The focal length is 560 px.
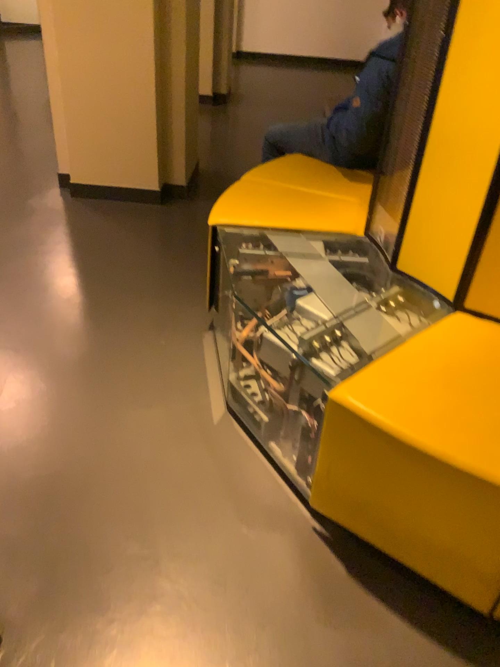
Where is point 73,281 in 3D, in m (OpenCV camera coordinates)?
(-0.84, -0.21, 2.65)

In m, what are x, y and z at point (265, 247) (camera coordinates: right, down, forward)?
(0.06, -0.29, 2.03)

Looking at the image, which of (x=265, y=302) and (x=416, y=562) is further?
(x=265, y=302)

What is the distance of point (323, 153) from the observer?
2686 millimetres

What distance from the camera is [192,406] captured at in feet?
6.54

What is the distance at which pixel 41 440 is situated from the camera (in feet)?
5.88

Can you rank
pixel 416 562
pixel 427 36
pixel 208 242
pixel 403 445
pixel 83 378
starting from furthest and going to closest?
pixel 208 242, pixel 83 378, pixel 427 36, pixel 416 562, pixel 403 445

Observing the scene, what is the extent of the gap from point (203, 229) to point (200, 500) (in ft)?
6.26

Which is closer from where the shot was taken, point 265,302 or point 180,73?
point 265,302

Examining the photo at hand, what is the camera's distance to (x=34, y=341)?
223 centimetres

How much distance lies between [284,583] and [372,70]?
6.52 feet

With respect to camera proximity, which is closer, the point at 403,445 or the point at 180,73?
the point at 403,445

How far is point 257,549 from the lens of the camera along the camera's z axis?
1523 mm

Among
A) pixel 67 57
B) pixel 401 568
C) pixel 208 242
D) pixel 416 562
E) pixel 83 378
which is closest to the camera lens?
pixel 416 562

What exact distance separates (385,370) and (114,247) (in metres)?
1.94

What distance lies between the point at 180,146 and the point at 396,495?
8.53 ft

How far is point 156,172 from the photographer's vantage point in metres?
3.33

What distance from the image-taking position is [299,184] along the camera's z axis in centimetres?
249

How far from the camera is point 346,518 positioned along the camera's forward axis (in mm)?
1460

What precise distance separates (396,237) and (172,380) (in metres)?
0.96

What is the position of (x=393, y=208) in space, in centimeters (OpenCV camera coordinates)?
(50, -41, 193)

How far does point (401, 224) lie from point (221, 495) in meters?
1.03

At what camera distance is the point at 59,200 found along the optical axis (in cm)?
343
